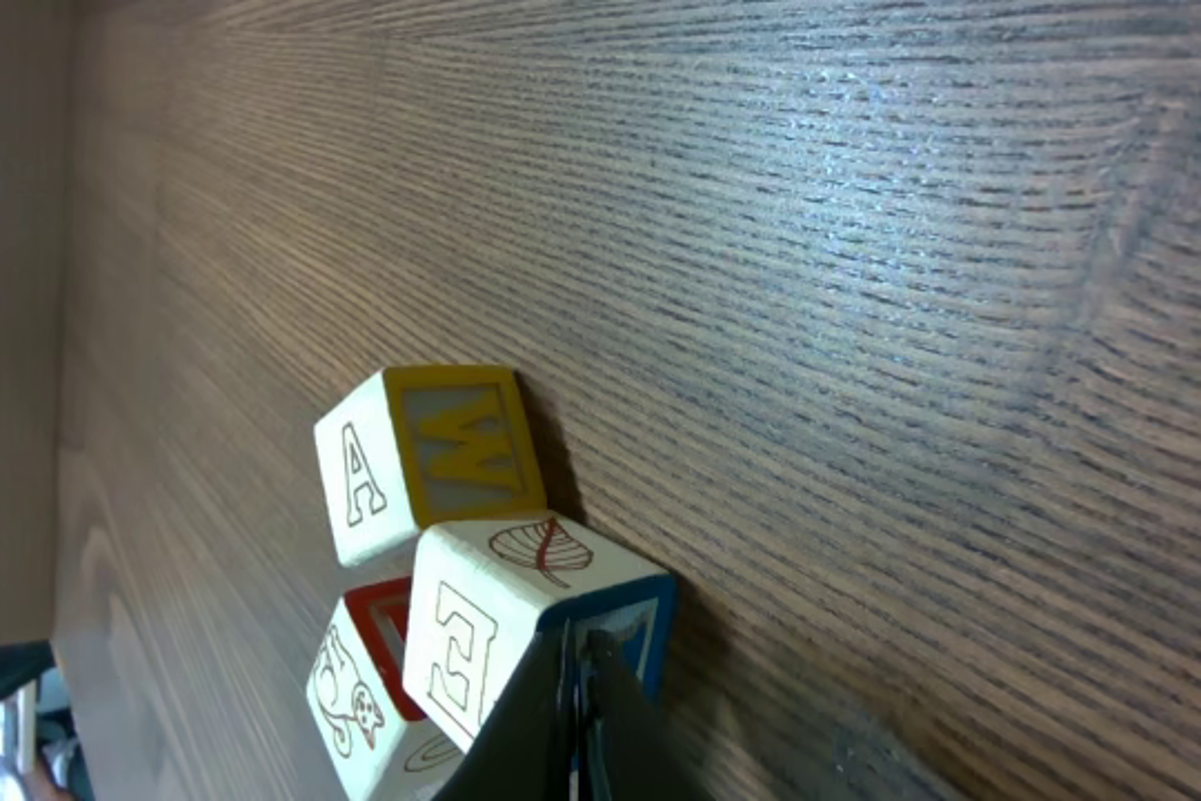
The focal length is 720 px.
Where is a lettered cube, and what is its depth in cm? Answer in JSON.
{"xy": [521, 575], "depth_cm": 10.3}
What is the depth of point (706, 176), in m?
0.111
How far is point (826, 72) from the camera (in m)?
0.096
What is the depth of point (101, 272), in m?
0.426
